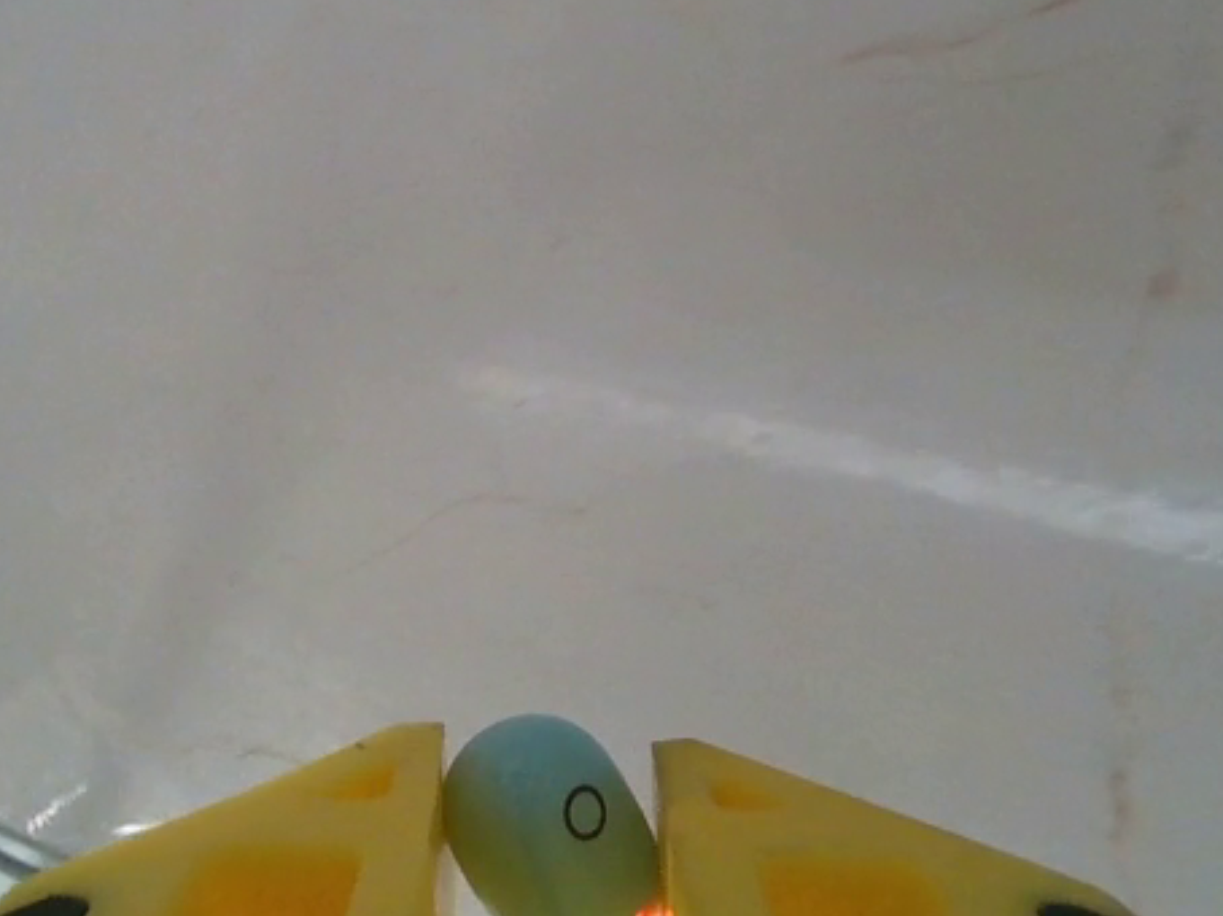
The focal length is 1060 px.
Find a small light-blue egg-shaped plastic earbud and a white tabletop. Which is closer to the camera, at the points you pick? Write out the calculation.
Small light-blue egg-shaped plastic earbud: at (550, 847), depth ≈ 8.1 cm
White tabletop: at (766, 168), depth ≈ 13.4 cm
Compare the depths: 8.1 < 13.4
Closer to the camera: small light-blue egg-shaped plastic earbud
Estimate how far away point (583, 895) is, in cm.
8.1
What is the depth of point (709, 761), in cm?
8.4
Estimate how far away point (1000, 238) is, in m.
0.126
